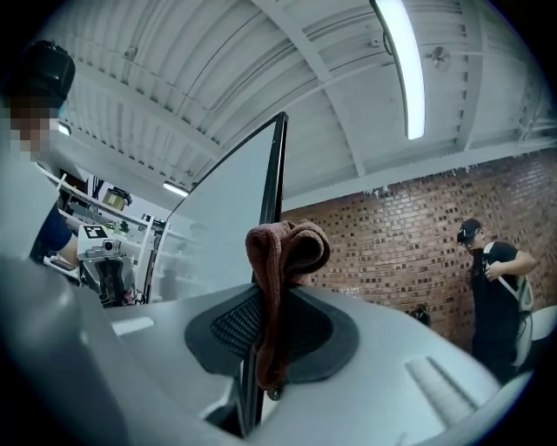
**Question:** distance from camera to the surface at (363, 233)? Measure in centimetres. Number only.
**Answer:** 126.7

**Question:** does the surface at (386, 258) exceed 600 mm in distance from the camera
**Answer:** Yes.

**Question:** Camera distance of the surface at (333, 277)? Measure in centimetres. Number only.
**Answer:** 137.0

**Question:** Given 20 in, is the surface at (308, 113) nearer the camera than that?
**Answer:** No.

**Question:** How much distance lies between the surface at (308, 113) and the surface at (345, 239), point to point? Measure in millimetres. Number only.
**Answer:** 1400

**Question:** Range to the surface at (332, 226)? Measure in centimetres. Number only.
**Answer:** 154.4

